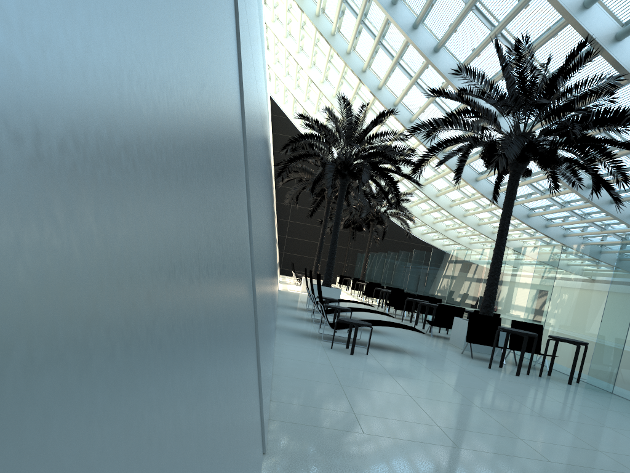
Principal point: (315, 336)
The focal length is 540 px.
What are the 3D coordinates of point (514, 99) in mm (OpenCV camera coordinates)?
(3898, -4635, 10504)

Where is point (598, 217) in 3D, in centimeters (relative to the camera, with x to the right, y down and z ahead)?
(1059, -445, 2001)

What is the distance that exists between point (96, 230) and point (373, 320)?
32.2 ft

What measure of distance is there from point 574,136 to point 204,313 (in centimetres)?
1287

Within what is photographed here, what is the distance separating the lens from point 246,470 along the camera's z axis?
2241 millimetres

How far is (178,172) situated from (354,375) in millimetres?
5931

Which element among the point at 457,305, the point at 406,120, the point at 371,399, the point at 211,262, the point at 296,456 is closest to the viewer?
the point at 211,262

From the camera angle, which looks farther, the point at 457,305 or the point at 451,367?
the point at 457,305

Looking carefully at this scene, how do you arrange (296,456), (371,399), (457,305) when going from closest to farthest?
1. (296,456)
2. (371,399)
3. (457,305)

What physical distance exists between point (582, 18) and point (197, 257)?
1315 cm

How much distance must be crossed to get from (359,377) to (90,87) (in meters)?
6.36

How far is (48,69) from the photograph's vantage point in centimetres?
47

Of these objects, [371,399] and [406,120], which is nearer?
[371,399]

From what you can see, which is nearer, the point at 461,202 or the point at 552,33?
the point at 552,33

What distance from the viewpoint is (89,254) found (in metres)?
0.54

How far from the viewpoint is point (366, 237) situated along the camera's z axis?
42162mm

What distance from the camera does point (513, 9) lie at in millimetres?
12726

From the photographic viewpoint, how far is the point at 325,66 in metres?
25.9

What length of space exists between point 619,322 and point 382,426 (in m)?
6.42

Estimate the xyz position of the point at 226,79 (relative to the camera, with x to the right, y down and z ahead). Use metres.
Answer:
(-0.38, -1.11, 2.33)

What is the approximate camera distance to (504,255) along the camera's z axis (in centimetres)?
1463

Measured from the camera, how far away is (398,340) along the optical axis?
11.7 meters

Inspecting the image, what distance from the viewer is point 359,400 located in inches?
220
